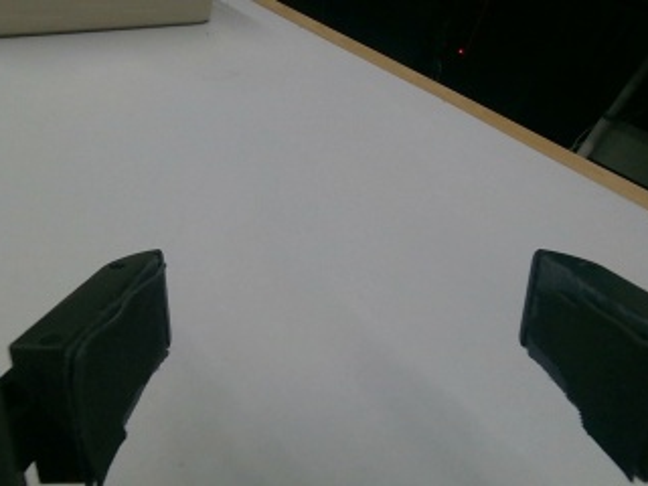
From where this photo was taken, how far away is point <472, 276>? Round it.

around 0.24 meters

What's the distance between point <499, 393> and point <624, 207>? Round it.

around 0.24 meters

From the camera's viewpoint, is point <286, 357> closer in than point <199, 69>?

yes

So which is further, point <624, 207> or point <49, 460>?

point <624, 207>

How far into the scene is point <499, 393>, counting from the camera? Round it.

around 0.19 meters

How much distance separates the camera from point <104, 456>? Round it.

around 0.07 meters

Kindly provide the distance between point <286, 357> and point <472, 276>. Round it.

around 0.12 meters

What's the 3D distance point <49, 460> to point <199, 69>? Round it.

around 0.35 meters

